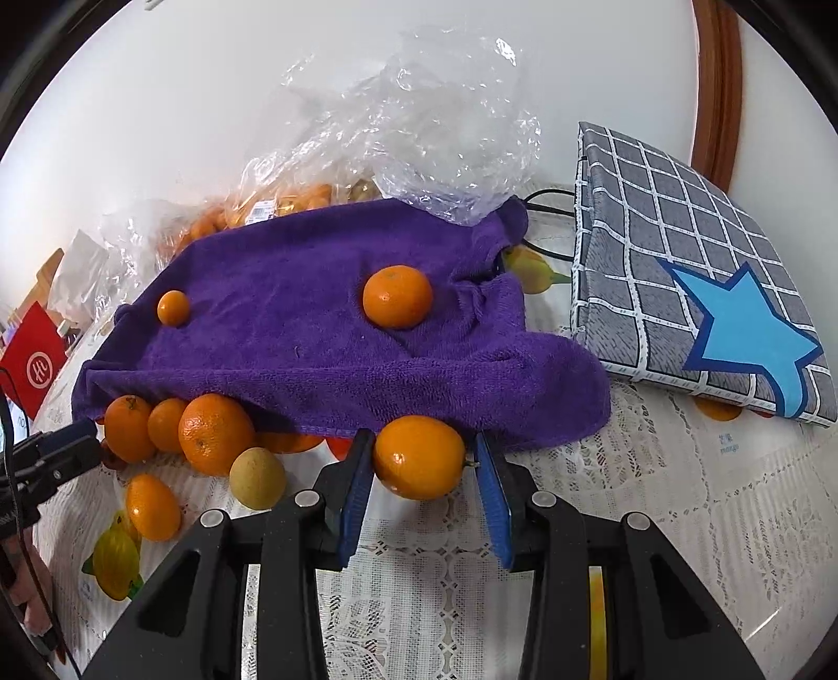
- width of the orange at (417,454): 0.031 meters.
